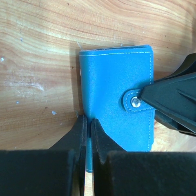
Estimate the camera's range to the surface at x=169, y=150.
0.275 m
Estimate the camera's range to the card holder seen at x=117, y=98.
0.148 m
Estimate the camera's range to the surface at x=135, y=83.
0.153 m
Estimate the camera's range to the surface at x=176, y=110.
0.163 m
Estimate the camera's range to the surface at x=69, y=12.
0.126 m
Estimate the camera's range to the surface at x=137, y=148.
0.164 m
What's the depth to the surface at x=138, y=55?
0.150 m
